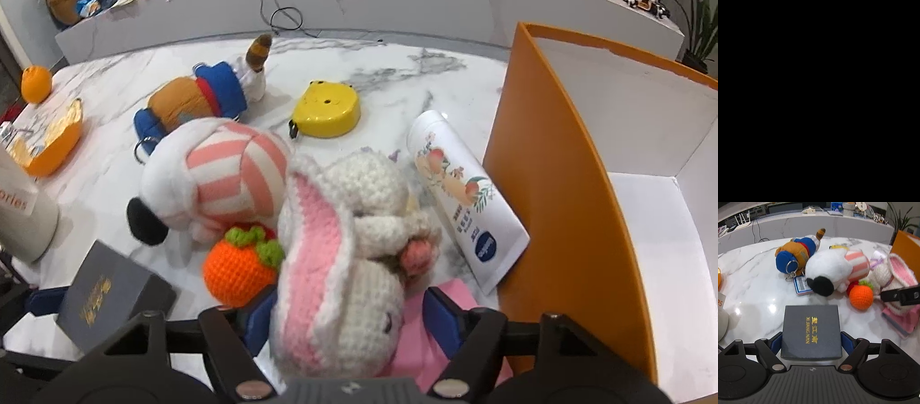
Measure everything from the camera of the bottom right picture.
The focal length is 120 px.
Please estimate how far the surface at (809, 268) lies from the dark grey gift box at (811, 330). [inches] Around 3.8 inches.
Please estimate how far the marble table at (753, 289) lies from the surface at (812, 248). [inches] Around 6.4 inches.
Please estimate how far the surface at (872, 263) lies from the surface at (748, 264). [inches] Around 12.3 inches.
